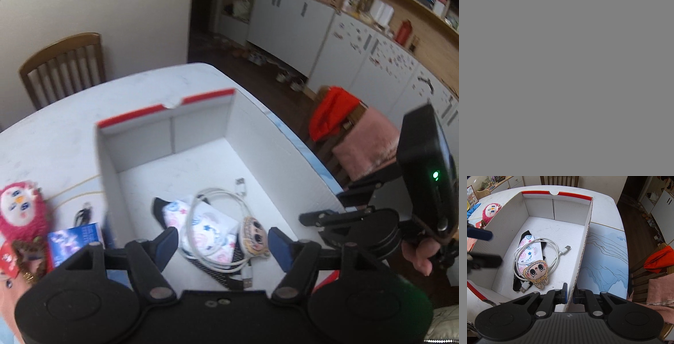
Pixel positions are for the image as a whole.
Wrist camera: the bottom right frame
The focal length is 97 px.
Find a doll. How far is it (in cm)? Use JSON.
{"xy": [536, 271], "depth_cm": 17.6}
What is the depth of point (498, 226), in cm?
18.0
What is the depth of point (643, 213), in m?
1.705
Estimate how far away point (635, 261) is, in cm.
107.2
